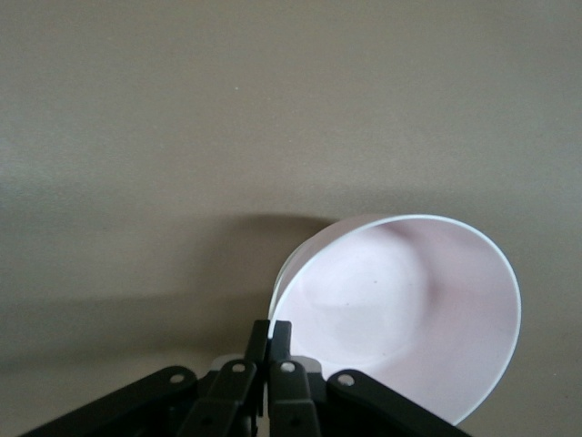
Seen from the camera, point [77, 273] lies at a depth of 201mm.
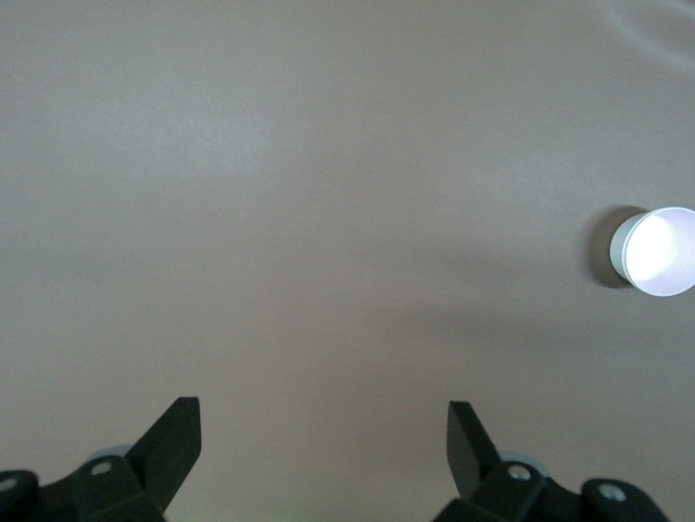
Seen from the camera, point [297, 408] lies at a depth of 619mm.
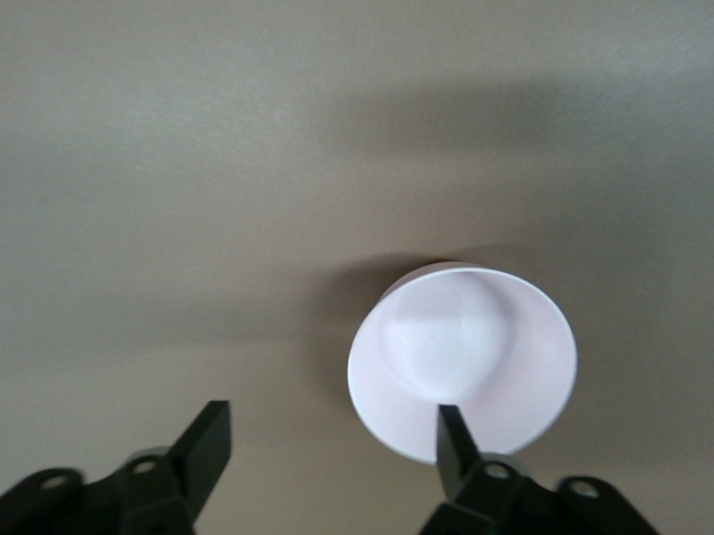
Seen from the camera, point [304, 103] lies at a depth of 228mm.
